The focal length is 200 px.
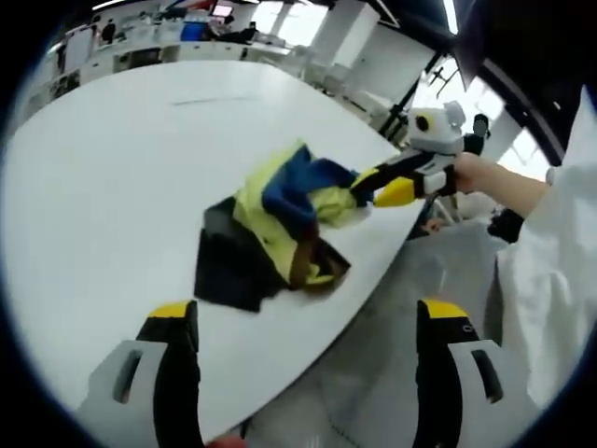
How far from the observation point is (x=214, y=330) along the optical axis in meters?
0.15

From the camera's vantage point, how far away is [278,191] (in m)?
0.20

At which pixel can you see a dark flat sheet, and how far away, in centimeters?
(233, 266), 19.9 centimeters

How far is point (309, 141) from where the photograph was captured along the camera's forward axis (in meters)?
0.45

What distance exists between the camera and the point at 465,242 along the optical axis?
0.25 meters

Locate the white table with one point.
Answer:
(112, 187)

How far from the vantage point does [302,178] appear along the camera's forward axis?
0.815 ft

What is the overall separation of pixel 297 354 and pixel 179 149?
346 millimetres

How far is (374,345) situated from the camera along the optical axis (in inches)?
8.72

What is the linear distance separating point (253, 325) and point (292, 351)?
0.05 metres

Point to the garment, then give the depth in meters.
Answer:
(284, 219), 0.205 meters

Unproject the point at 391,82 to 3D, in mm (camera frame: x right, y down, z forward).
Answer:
(2026, -3276, 3581)

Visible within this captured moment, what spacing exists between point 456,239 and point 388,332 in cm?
19.8

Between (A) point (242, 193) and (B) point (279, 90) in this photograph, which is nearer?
(A) point (242, 193)

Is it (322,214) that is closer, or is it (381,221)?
(322,214)

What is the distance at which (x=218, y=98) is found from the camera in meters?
0.43

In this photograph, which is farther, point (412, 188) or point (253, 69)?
point (253, 69)

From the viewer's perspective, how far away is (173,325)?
0.202 feet

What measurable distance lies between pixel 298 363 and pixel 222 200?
221 millimetres

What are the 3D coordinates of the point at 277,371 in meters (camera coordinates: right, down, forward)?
(-0.029, 0.150, 0.151)
